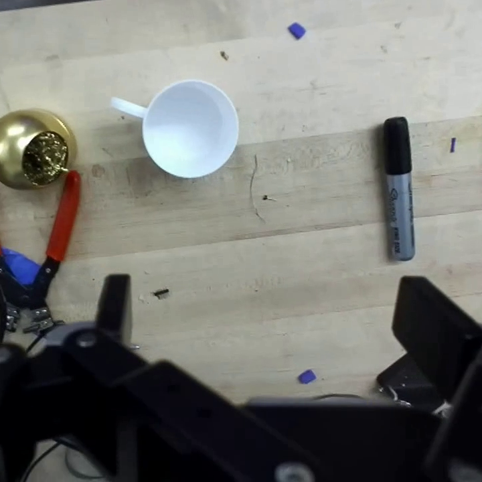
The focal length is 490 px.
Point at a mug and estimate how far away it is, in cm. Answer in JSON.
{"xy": [189, 128], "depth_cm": 37.9}
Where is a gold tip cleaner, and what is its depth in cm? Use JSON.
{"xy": [29, 148], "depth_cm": 39.0}
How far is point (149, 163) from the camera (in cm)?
45.9
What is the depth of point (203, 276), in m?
0.492
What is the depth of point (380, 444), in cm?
8.6
